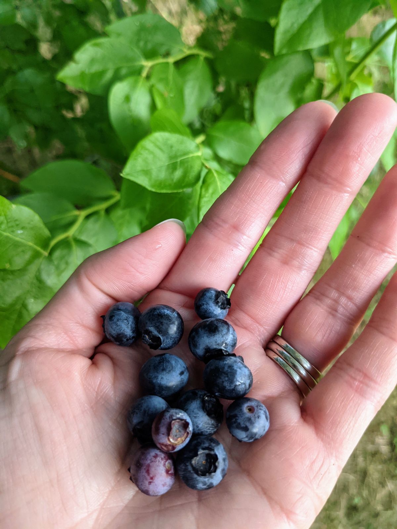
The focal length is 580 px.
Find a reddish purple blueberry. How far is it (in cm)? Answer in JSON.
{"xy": [152, 470], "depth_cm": 15.4}
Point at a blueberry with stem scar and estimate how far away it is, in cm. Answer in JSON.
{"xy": [171, 429], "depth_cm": 15.7}
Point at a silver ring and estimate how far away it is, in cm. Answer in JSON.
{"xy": [293, 364], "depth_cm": 18.8}
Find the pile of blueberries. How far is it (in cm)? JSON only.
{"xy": [192, 407], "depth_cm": 16.6}
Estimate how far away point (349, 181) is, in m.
0.200
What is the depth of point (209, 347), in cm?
17.5
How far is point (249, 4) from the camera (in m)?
0.182
